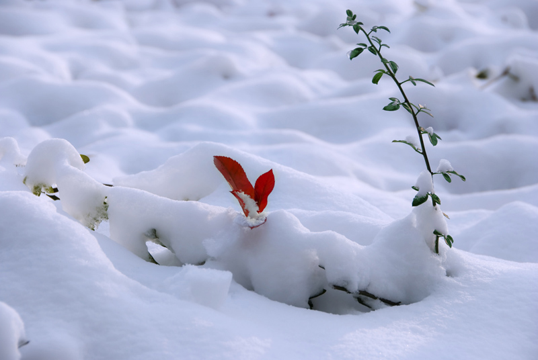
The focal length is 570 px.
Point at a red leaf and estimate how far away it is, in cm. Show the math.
Position in the image: (263, 189)
Endpoints: (257, 211), (272, 168)
Apparent size = √((272 − 257)² + (211 − 168)²) = 46 px
True size ≈ 4.2 cm
Depth = focal length × true size / apparent size = 570 × 4.2 / 46 = 52.0 cm
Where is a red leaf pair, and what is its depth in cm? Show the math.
Position in the image: (245, 185)
Endpoints: (213, 156), (266, 203)
Apparent size = √((266 − 213)² + (203 − 156)²) = 71 px
True size ≈ 6.6 cm
Depth = focal length × true size / apparent size = 570 × 6.6 / 71 = 53.0 cm
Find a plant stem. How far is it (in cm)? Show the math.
Position in the image: (405, 101)
Endpoints: (361, 26), (435, 207)
Apparent size = √((435 − 361)² + (207 − 26)²) = 196 px
True size ≈ 18.0 cm
Depth = focal length × true size / apparent size = 570 × 18.0 / 196 = 52.3 cm
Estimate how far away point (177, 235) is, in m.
0.544
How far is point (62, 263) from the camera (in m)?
0.451
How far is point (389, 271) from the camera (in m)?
0.524
